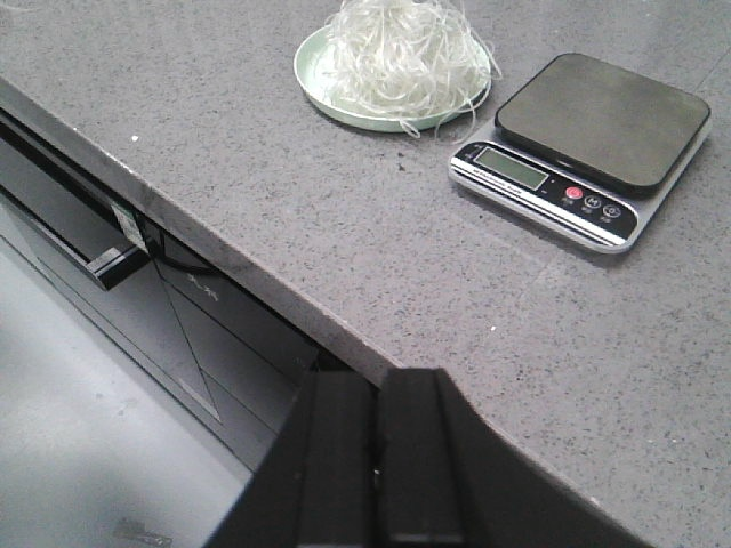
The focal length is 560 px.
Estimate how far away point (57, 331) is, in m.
1.327
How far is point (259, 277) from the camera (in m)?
0.410
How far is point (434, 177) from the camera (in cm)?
45.8
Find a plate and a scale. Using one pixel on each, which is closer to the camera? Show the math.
Plate: pixel (313, 57), depth ~ 55.3 cm
Scale: pixel (587, 148), depth ~ 42.8 cm
Depths: 42.8 < 55.3
Answer: scale
